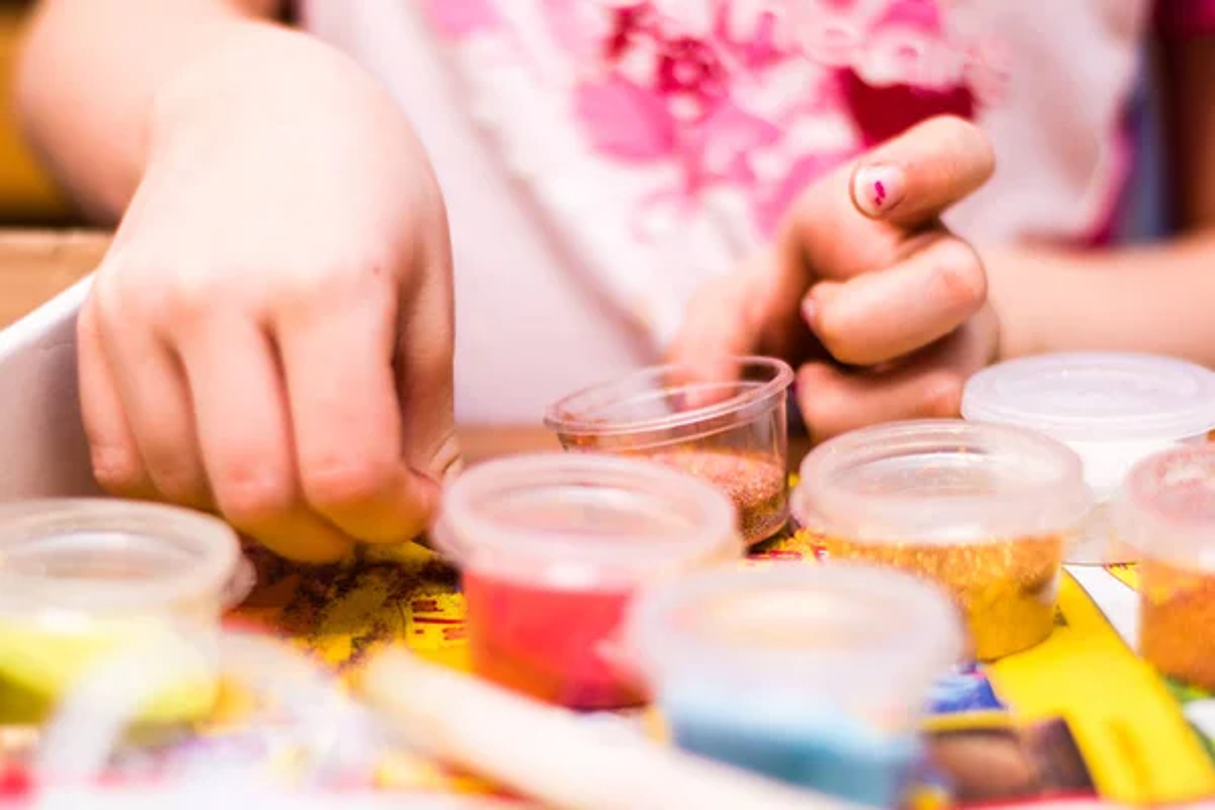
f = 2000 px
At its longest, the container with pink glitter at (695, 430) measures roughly 3.9cm.
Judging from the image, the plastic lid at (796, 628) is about 4.2cm long.
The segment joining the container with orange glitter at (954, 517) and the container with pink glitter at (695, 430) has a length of 6.0cm.
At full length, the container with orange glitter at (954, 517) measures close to 4.0cm.
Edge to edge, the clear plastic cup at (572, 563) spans 3.8cm.
